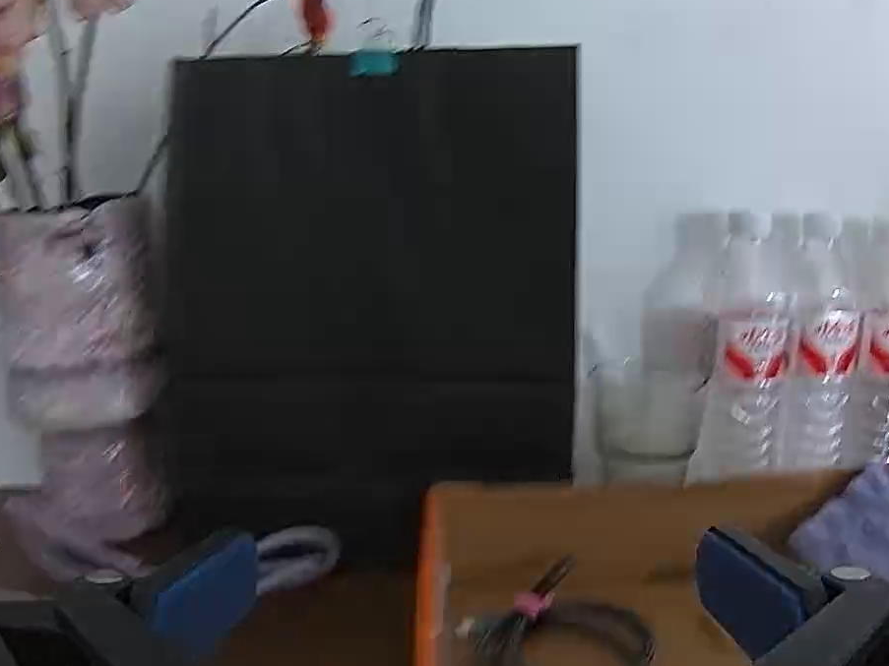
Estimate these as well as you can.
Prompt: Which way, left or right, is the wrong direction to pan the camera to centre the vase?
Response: Right

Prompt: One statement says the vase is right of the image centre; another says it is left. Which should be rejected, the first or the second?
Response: The first

